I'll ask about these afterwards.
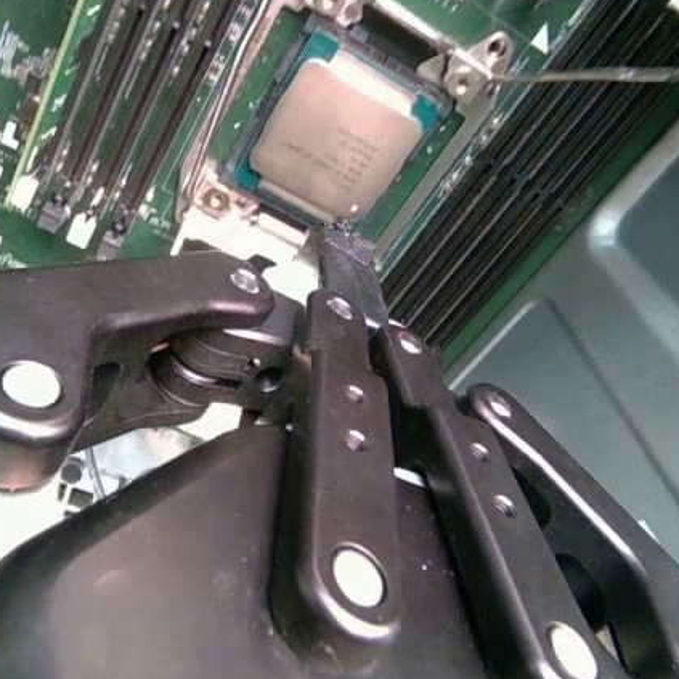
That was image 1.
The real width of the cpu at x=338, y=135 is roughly 4 centimeters.
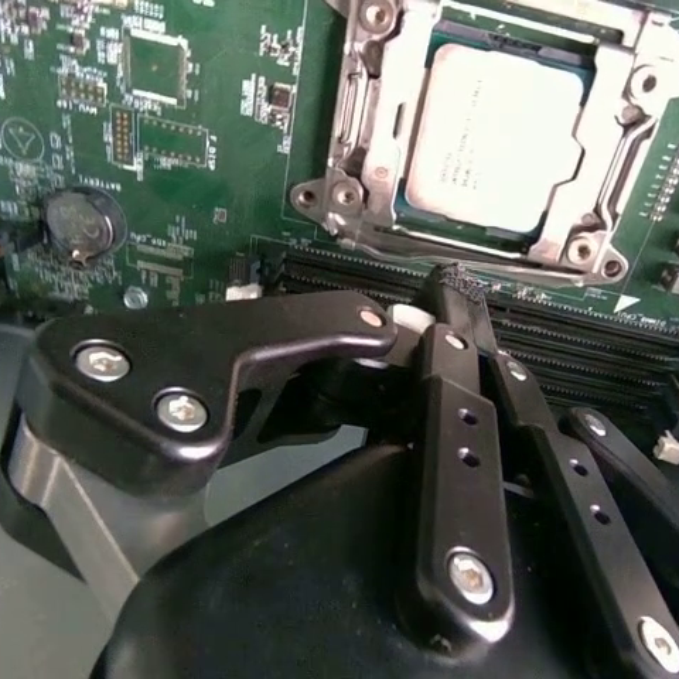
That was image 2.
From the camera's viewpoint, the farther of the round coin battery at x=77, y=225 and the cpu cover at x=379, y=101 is the round coin battery.
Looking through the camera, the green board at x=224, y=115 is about 16 centimeters away.
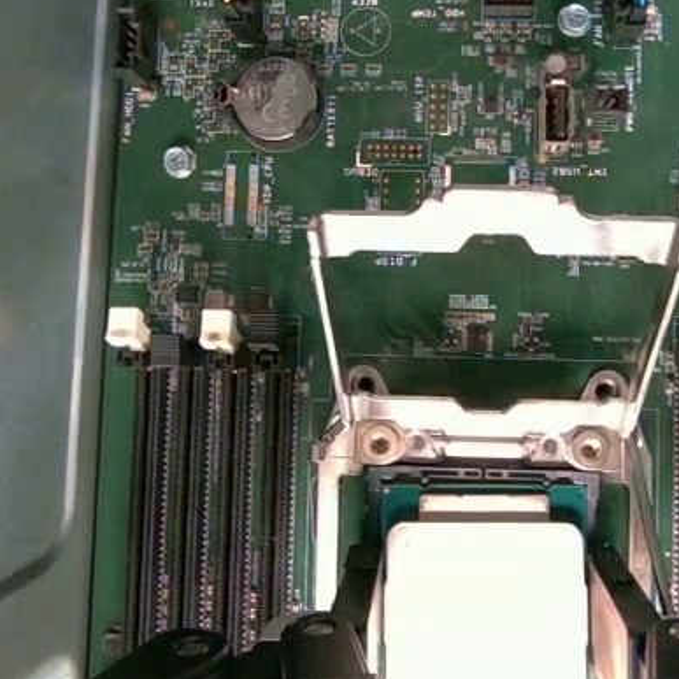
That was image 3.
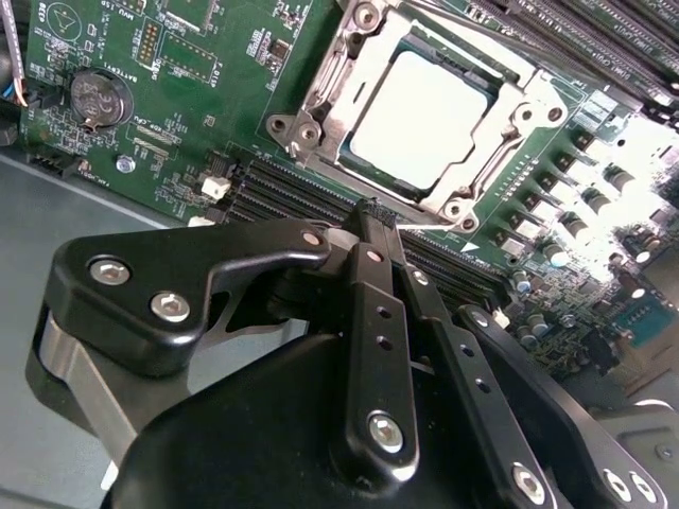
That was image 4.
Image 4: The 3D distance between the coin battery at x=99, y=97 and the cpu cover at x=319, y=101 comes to 9 centimeters.
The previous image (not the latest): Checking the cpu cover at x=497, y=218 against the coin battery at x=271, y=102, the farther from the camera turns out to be the coin battery.
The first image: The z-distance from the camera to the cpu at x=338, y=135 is 19 centimeters.
